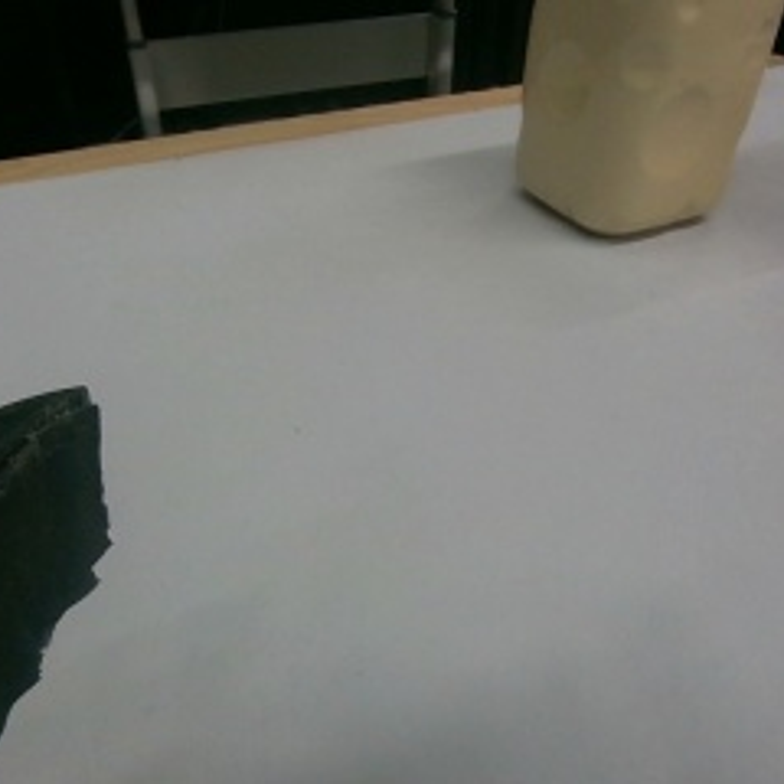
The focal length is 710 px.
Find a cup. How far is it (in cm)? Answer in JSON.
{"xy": [638, 106], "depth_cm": 28.6}
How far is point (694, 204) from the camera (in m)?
0.331
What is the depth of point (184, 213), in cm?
35.0
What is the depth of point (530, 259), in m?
0.316
